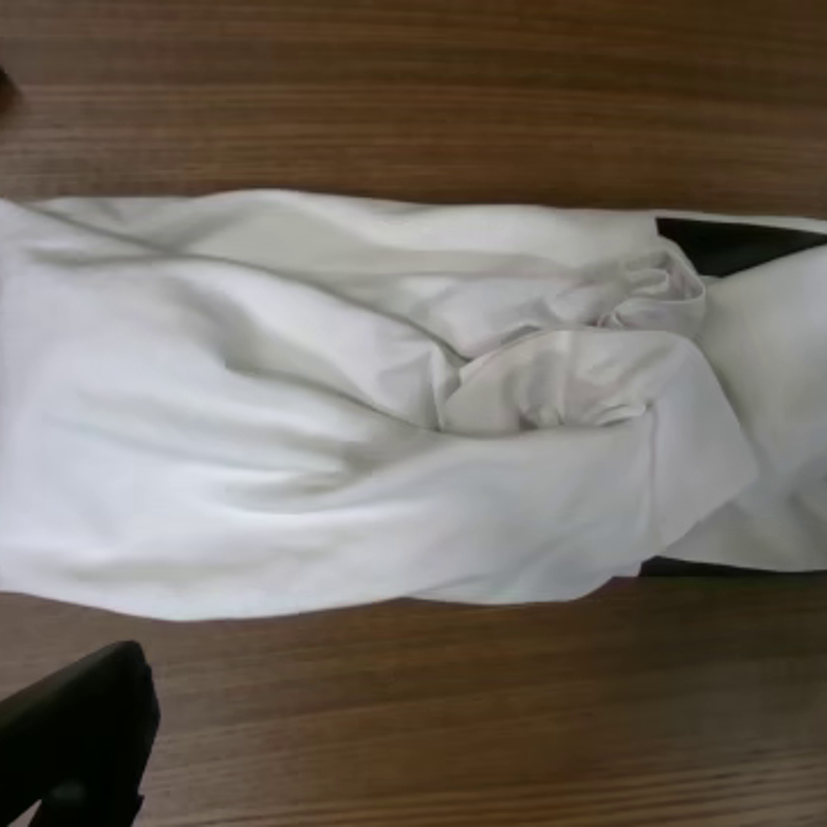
Range to the white cloth located at <348, 400>, in mm? Number only.
244
